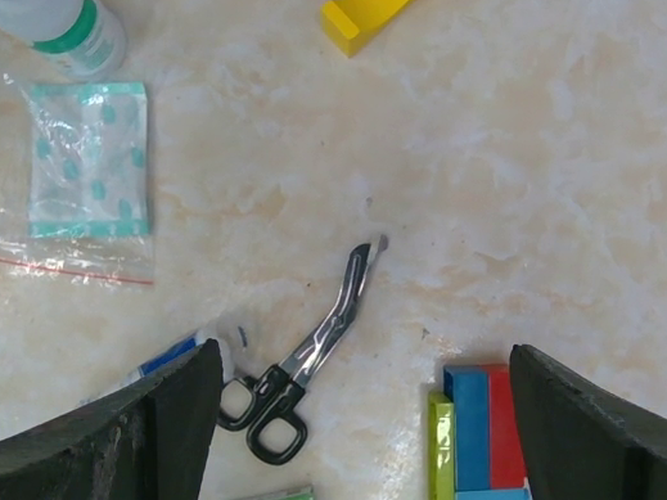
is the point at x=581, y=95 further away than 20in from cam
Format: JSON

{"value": false}

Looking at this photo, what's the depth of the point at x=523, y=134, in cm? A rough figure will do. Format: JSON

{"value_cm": 33}

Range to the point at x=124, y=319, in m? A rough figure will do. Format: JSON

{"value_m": 0.33}

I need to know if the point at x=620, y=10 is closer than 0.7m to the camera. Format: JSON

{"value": true}

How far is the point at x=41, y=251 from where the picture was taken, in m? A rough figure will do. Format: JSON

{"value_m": 0.33}

